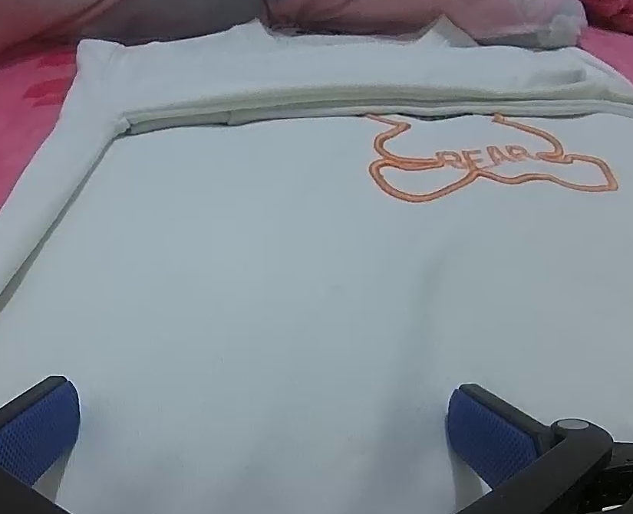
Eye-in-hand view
Range to the point at 155,60?
(a) 55.2 cm (b) 38.3 cm (c) 79.6 cm (d) 26.5 cm
Answer: b
Looking at this photo, what's the depth of the point at 337,492?
(a) 6.5 cm (b) 12.9 cm
Answer: b
How far would I have to move to get from the point at 466,365 to the point at 155,60 in a straight line?
(a) 32.1 cm (b) 15.7 cm (c) 134.5 cm (d) 65.7 cm
Answer: a
